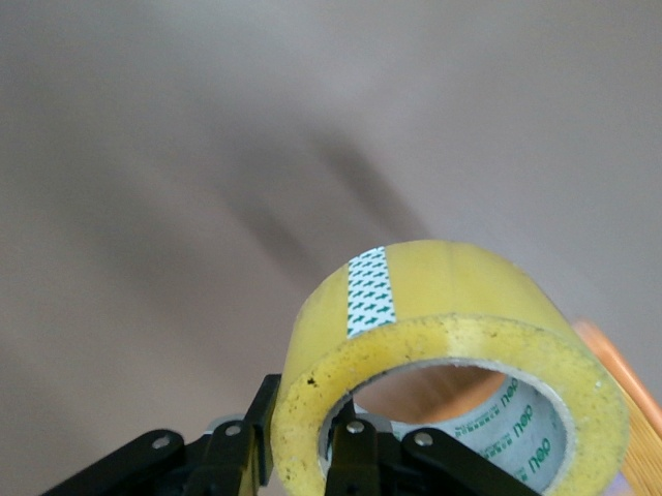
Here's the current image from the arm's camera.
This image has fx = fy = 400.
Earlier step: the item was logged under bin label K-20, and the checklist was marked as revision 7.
So how far away from us is the spot at (349, 425) in this picture? Answer in a sentence.

Looking through the camera, the spot at (349, 425) is about 11.9cm away.

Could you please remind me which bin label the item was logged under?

The item was logged under bin label K-20.

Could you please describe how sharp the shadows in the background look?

Soft and blurry

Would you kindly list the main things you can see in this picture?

A roll of yellowish tape, a black gripper, an orange-brown wooden-looking object and a plain grey surface are in view.

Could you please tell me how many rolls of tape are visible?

Just one

